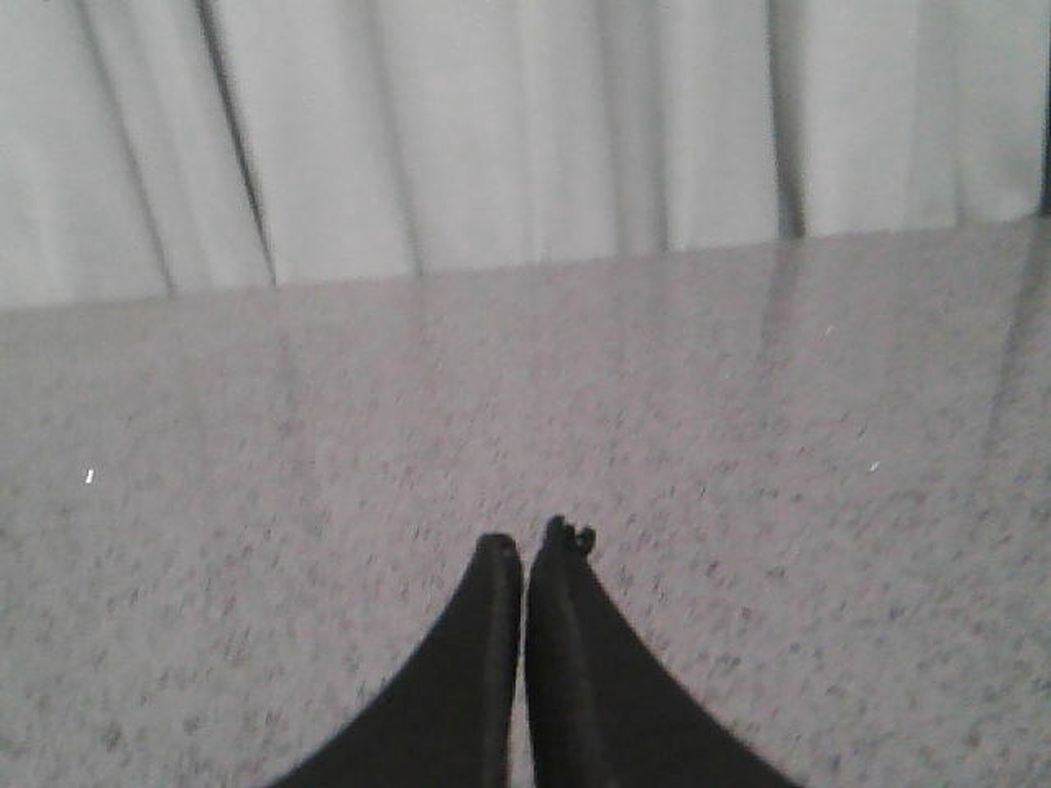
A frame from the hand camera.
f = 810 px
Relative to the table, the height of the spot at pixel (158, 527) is 0.00 m.
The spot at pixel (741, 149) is 0.07 m above the table.
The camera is 0.17 m above the table.
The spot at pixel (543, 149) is 0.09 m above the table.
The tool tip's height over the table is 0.10 m.
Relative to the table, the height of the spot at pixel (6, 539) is 0.00 m.
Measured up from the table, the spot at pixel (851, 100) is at 0.10 m.
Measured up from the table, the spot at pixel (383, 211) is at 0.05 m.
